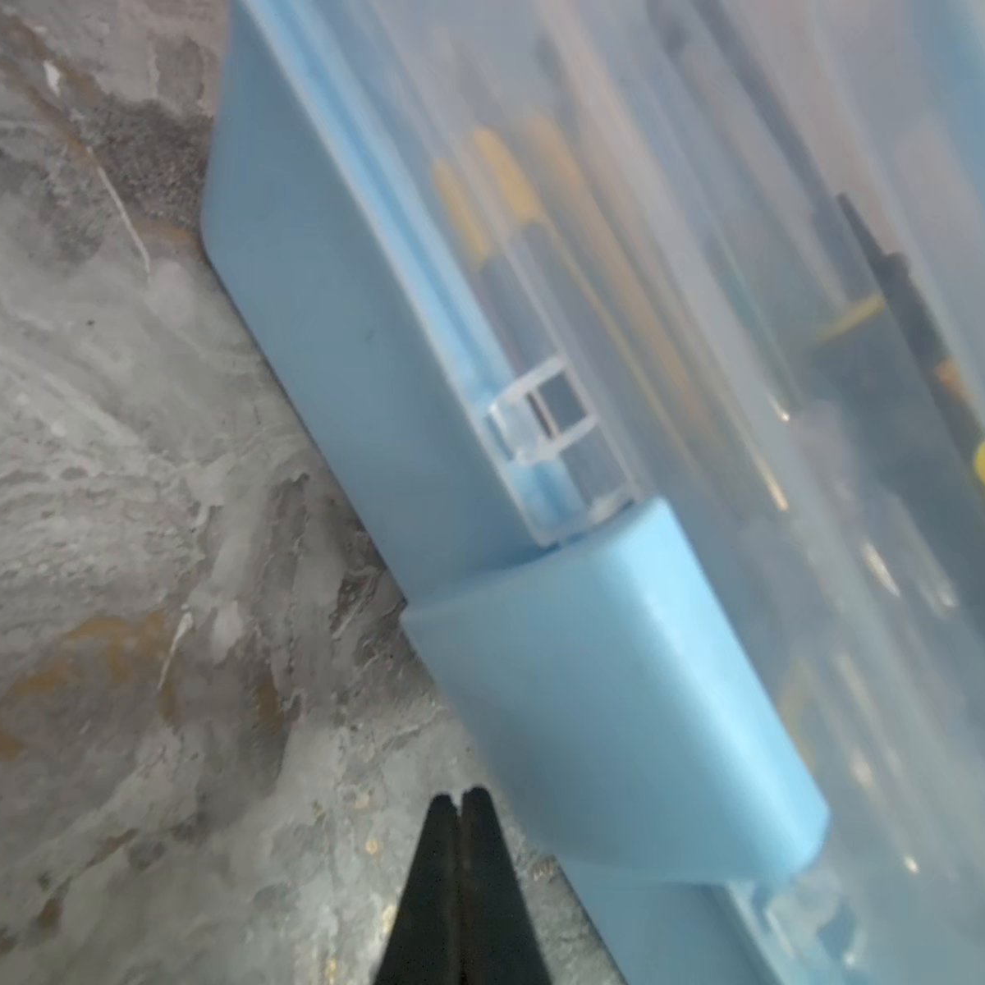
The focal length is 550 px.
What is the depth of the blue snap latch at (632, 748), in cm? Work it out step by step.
Physical size ≈ 4.8 cm
Edge pixels: (533, 561), (704, 884)
Apparent size = √((704 − 533)² + (884 − 561)²) = 365 px
Distance from the camera = focal length × physical size / apparent size = 550 × 4.8 / 365 = 7.2 cm
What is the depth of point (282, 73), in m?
0.07
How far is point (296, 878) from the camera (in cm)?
11.8
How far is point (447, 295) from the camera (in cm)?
7.6
